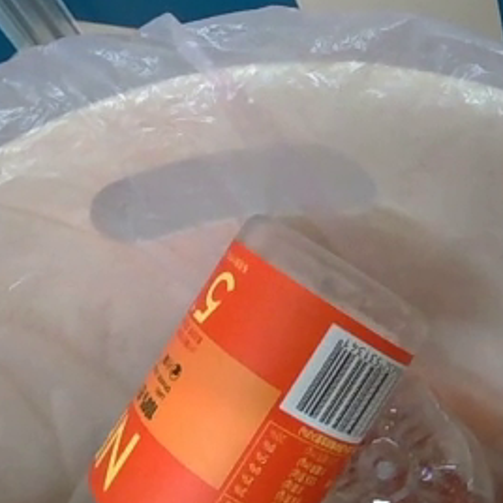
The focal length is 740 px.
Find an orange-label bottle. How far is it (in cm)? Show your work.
Pixel: (244, 421)
Endpoints: (151, 373), (328, 487)
Size in the image = √((328 − 151)² + (487 − 373)²) = 211 px
True size ≈ 5.4 cm
Distance = focal length × true size / size in the image = 740 × 5.4 / 211 = 18.9 cm
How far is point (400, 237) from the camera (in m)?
0.205
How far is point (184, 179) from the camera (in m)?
0.218
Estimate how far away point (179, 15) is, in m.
0.521
